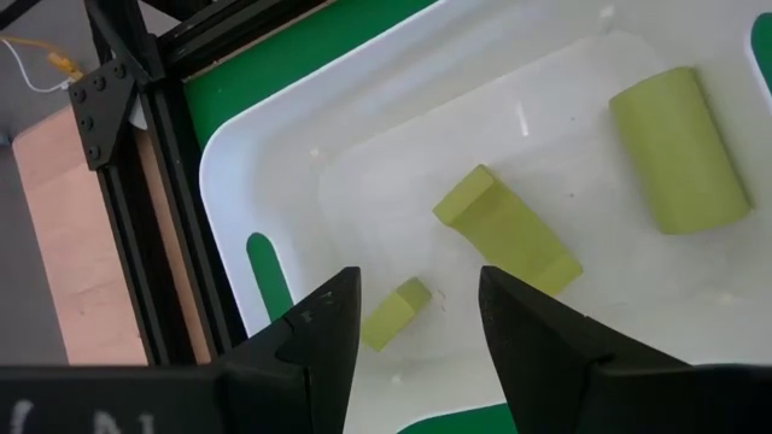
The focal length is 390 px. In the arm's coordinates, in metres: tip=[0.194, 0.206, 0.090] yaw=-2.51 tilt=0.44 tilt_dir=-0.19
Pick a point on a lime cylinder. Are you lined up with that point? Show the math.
Lime cylinder: at (677, 152)
Going straight down, the gripper lands at: (465, 251)
Error right in the picture ~ 0.082 m
Error up in the picture ~ 0.044 m
Picture right, in the arm's axes = (cos(yaw), sin(yaw)) = (cos(-2.51), sin(-2.51)) = (-0.807, -0.590)
Picture up, in the arm's axes = (-sin(yaw), cos(yaw)) = (0.590, -0.807)
Move = error right * picture right + error up * picture up = 0.082 * (-0.807, -0.590) + 0.044 * (0.590, -0.807) = (-0.040, -0.084) m
Target = tip + move = (0.194, 0.206) + (-0.040, -0.084) = (0.154, 0.122) m
Distance to move = sqrt((-0.040)**2 + (-0.084)**2) = 0.093 m
Lined up (within 0.02 m)? 0.093 >= 0.02, so no
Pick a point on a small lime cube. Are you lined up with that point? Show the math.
Small lime cube: at (396, 314)
Going straight down, the gripper lands at: (465, 251)
Error right in the picture ~ -0.030 m
Error up in the picture ~ -0.028 m
Picture right, in the arm's axes = (cos(yaw), sin(yaw)) = (cos(-2.51), sin(-2.51)) = (-0.807, -0.590)
Picture up, in the arm's axes = (-sin(yaw), cos(yaw)) = (0.590, -0.807)
Move = error right * picture right + error up * picture up = -0.030 * (-0.807, -0.590) + (-0.028) * (0.590, -0.807) = (0.008, 0.040) m
Target = tip + move = (0.194, 0.206) + (0.008, 0.040) = (0.202, 0.246) m
Distance to move = sqrt(0.008**2 + 0.040**2) = 0.041 m
Lined up (within 0.02 m)? 0.041 >= 0.02, so no
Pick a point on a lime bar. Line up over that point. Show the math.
Lime bar: at (508, 230)
Going straight down, the gripper lands at: (465, 251)
Error right in the picture ~ 0.021 m
Error up in the picture ~ 0.013 m
Picture right, in the arm's axes = (cos(yaw), sin(yaw)) = (cos(-2.51), sin(-2.51)) = (-0.807, -0.590)
Picture up, in the arm's axes = (-sin(yaw), cos(yaw)) = (0.590, -0.807)
Move = error right * picture right + error up * picture up = 0.021 * (-0.807, -0.590) + 0.013 * (0.590, -0.807) = (-0.009, -0.023) m
Target = tip + move = (0.194, 0.206) + (-0.009, -0.023) = (0.185, 0.183) m
Distance to move = sqrt((-0.009)**2 + (-0.023)**2) = 0.025 m
Lined up before the move (within 0.02 m)? 0.025 >= 0.02, so no
